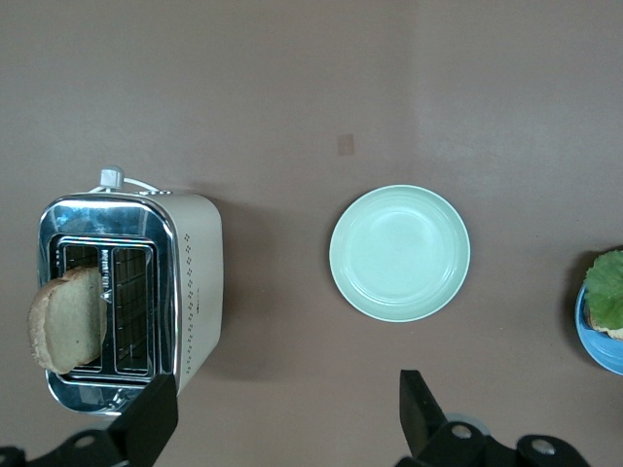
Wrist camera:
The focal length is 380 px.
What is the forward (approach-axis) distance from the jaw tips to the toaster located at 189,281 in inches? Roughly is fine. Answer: 10 inches
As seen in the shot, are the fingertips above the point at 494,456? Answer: Yes
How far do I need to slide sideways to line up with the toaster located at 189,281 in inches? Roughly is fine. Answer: Left: 5 inches
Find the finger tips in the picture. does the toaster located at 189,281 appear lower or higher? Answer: Higher
